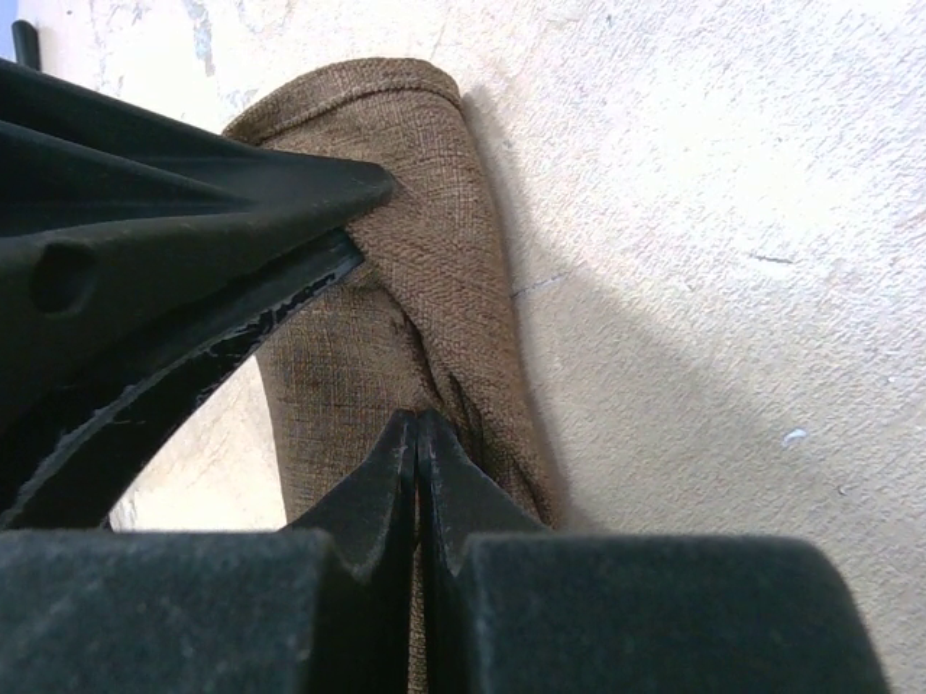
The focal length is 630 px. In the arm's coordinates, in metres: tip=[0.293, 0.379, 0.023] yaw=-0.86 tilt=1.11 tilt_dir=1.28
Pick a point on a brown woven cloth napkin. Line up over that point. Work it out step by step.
Brown woven cloth napkin: at (401, 343)
Where the gripper would land: (452, 417)
Offset right in the image ≈ 0.001 m
Offset up in the image ≈ 0.019 m
Image right, in the arm's axes = (cos(yaw), sin(yaw)) = (cos(-0.86), sin(-0.86)) = (0.652, -0.758)
Image up, in the arm's axes = (-sin(yaw), cos(yaw)) = (0.758, 0.652)
Move = offset right × image right + offset up × image up = 0.001 × (0.652, -0.758) + 0.019 × (0.758, 0.652) = (0.015, 0.012) m
Target = tip + move = (0.293, 0.379) + (0.015, 0.012) = (0.308, 0.391) m
Length of the move = √(0.015² + 0.012²) = 0.019 m
Lined up to begin with (within 0.02 m)? 0.019 < 0.02, so yes
